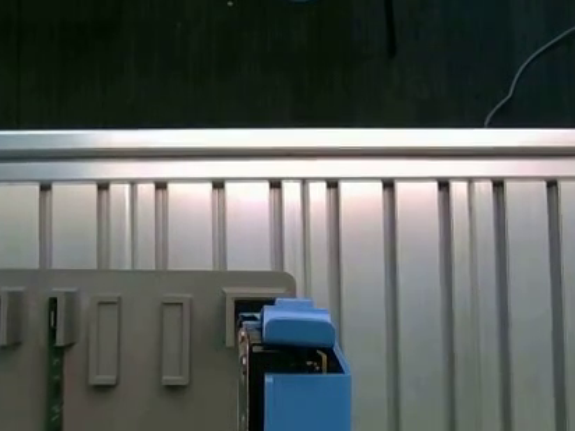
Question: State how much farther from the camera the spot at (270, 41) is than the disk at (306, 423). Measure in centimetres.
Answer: 114.9cm.

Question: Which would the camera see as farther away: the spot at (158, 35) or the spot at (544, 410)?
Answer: The spot at (158, 35).

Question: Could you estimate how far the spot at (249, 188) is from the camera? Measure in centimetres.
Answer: 38.8cm.

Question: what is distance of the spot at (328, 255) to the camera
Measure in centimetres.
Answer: 39.0cm.

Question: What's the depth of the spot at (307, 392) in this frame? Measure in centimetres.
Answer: 11.5cm.

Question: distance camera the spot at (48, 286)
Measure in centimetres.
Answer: 35.3cm.

